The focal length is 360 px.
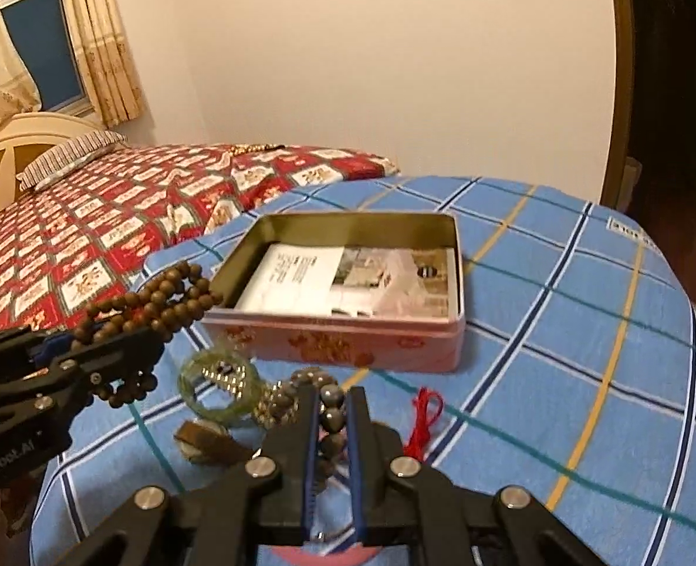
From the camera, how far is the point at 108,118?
1.63 m

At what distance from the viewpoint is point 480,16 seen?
95.4cm

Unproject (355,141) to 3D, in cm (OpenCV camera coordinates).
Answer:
(4.3, -67.5, 162.0)

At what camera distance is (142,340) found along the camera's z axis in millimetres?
138

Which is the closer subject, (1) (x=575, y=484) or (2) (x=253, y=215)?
(1) (x=575, y=484)

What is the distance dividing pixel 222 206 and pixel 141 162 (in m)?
0.78

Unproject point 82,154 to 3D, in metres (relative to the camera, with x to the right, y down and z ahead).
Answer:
(-1.316, -0.680, 1.360)

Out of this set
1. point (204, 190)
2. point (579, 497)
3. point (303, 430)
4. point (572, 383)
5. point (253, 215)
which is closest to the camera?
point (303, 430)

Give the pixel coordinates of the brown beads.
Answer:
(151,306)

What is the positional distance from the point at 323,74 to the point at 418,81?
1.589 ft

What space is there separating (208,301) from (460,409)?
16.3 centimetres

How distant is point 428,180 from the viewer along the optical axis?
1.520 feet

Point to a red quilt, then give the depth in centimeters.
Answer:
(104, 247), 46.5 centimeters

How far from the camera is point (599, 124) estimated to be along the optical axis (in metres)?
0.93

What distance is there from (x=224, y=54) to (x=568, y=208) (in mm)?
2107

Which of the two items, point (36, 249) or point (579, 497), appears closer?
point (579, 497)

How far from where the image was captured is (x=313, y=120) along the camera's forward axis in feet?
5.53

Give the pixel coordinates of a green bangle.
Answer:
[189, 376]

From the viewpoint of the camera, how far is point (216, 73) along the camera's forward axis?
6.121 ft

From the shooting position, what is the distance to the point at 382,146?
1550 millimetres

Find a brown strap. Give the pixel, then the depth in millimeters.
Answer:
(209, 444), 194 millimeters

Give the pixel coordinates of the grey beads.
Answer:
(333, 423)
